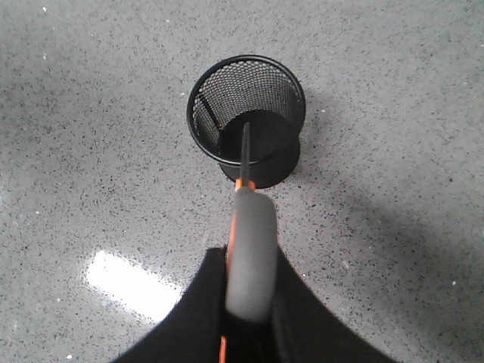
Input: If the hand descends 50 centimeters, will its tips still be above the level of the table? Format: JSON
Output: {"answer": false}
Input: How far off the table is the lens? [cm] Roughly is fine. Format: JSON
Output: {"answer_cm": 35}
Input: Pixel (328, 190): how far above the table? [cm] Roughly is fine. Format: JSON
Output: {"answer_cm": 0}
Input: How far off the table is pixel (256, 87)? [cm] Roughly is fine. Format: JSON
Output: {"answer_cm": 5}
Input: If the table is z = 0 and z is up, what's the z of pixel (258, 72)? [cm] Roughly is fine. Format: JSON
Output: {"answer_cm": 8}
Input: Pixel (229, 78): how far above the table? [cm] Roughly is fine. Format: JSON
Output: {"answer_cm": 8}
